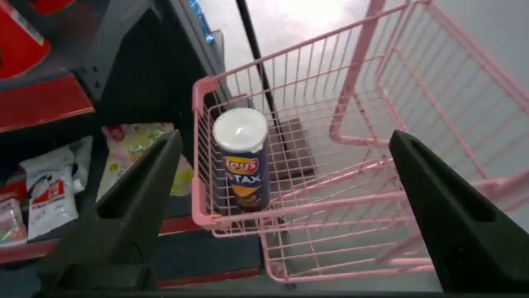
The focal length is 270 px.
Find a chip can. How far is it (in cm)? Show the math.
Position in the image: (241, 123)
Endpoints: (223, 160), (267, 158)
Apparent size = √((267 − 223)² + (160 − 158)²) = 44 px
Real size ≈ 5.9 cm
Distance from the camera = focal length × real size / apparent size = 270 × 5.9 / 44 = 36.2 cm
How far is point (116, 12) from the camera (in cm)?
35.2
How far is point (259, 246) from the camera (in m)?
0.95
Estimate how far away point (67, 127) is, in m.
0.78
